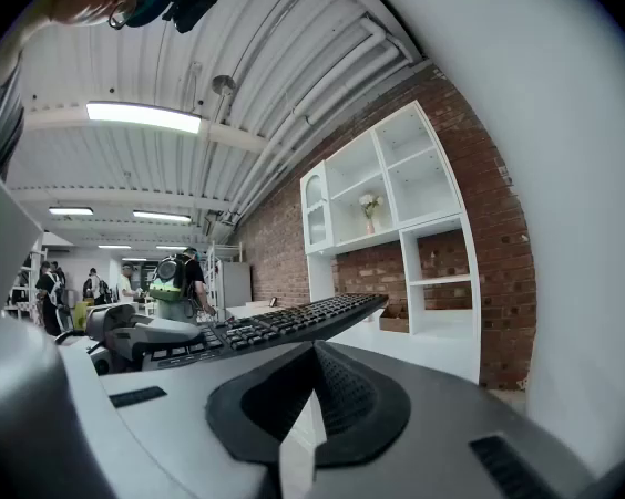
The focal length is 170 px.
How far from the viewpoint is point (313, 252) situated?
119.7 centimetres

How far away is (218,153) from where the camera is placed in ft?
7.036

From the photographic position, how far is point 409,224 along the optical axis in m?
0.687

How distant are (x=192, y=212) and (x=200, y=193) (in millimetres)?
744

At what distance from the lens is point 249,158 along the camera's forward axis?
2.368 m

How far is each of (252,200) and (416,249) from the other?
8.842 ft

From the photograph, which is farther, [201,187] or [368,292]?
[201,187]

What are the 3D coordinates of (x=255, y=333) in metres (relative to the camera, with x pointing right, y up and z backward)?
(-0.070, -0.102, -0.184)

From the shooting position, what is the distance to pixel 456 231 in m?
0.748

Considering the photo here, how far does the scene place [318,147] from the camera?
5.725 ft

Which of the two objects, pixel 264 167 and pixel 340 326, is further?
pixel 264 167

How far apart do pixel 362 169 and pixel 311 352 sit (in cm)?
130.5

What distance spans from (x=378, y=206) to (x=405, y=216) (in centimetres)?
22.9

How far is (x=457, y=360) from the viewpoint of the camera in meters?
0.364

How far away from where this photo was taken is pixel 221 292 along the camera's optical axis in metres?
2.666

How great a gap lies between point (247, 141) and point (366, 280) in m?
2.100

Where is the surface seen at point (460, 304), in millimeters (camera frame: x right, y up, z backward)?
(794, -286, -693)

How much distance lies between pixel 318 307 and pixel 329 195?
93.6 centimetres

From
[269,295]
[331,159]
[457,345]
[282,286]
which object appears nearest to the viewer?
[457,345]

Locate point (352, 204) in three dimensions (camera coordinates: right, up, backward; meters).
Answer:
(0.290, 0.330, -1.176)

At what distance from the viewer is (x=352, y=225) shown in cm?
119.9

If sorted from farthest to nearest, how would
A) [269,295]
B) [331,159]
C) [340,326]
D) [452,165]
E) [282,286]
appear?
[269,295] > [282,286] > [331,159] > [452,165] > [340,326]
